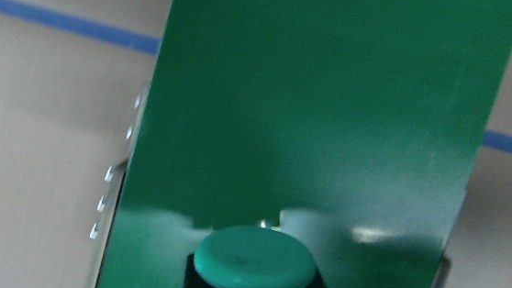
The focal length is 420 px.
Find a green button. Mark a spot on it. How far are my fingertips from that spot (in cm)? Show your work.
Where the fingertips would meet: pixel (253, 276), depth ~ 16.0 cm
Green button: pixel (248, 261), depth ~ 13.5 cm
Forward = object depth - fingertip depth = 13.5 - 16.0 = -2.5 cm
Right of the fingertips ~ -0.4 cm
Down from the fingertips ~ -1.4 cm
Straight-line distance = sqrt(forward**2 + right**2 + down**2) = sqrt((-2.5)**2 + (-0.4)**2 + (-1.4)**2) = 2.9 cm
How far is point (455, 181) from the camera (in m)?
0.19
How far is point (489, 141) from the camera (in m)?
0.26
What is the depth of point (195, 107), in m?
0.19
